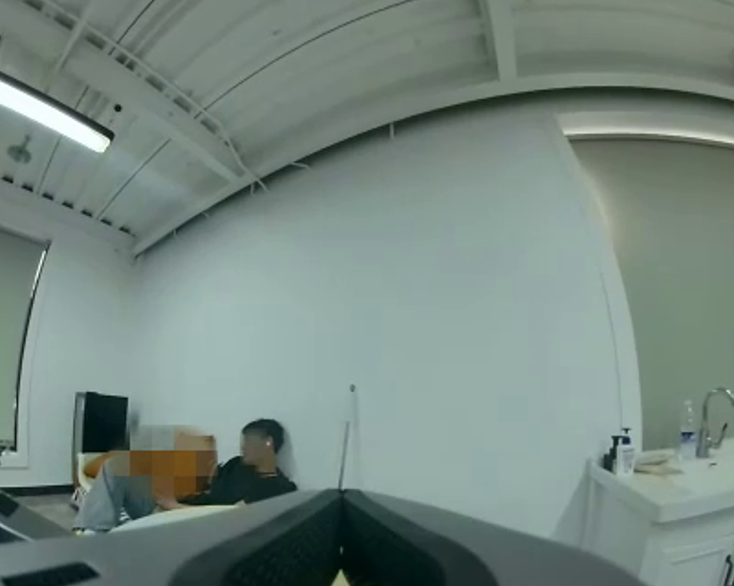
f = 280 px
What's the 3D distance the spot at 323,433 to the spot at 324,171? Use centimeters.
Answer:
It's about 161.5 cm.
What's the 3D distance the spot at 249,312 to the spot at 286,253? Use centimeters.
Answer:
It's about 43.2 cm.
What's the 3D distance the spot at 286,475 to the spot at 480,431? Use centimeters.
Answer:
It's about 98.5 cm.
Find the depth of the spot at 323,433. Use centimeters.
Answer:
Approximately 119.4 cm.
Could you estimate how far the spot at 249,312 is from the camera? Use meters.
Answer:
Approximately 1.667 m.
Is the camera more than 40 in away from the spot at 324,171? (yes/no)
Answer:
yes
